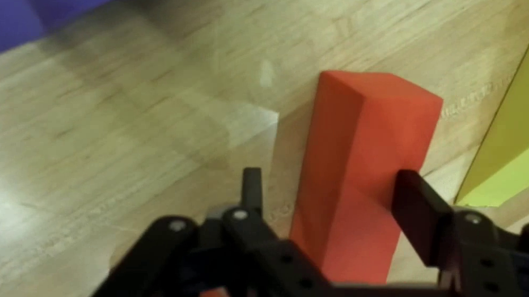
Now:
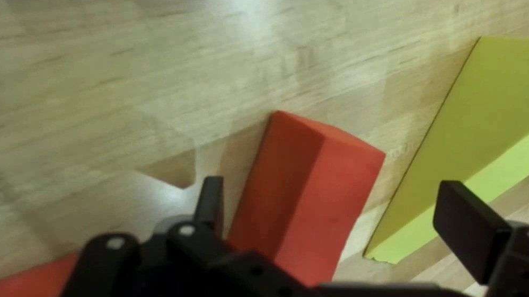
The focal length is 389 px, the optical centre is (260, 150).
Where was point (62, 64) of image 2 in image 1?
[117, 99]
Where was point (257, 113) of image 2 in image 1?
[302, 95]
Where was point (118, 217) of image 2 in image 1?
[197, 207]
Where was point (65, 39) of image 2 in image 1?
[113, 79]
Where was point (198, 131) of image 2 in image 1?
[247, 125]
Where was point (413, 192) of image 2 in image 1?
[505, 135]
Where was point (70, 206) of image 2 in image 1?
[156, 205]
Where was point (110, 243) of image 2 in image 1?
on the gripper
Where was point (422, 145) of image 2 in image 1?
[514, 80]
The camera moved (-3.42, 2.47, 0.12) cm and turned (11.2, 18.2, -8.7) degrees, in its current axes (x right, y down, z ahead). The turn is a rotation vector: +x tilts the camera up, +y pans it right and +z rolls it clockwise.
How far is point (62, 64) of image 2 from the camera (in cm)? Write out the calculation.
Match in image 1: (117, 99)
Lens distortion: small
Without the rotation = (117, 99) rotated by (-11.2, -18.2, 8.7) degrees = (-39, 138)
Shift in x = -39 - 62 = -101 px
Pixels from centre = -39 - 260 = -299 px
Depth = (focal length * move right - pixels from centre * move ahead) / shift = (389 * (-3.42) - (-299) * 0.12) / (-101) = (-1330.38 - (-35.88)) / (-101) = -1294.5 / (-101) = 12.8 cm
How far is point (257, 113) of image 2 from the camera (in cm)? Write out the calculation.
Match in image 1: (302, 95)
Lens distortion: small
Without the rotation = (302, 95) rotated by (-11.2, -18.2, 8.7) degrees = (179, 169)
Shift in x = 179 - 257 = -78 px
Pixels from centre = 179 - 260 = -81 px
Depth = (focal length * move right - pixels from centre * move ahead) / shift = (389 * (-3.42) - (-81) * 0.12) / (-78) = (-1330.38 - (-9.72)) / (-78) = -1320.66 / (-78) = 16.9 cm
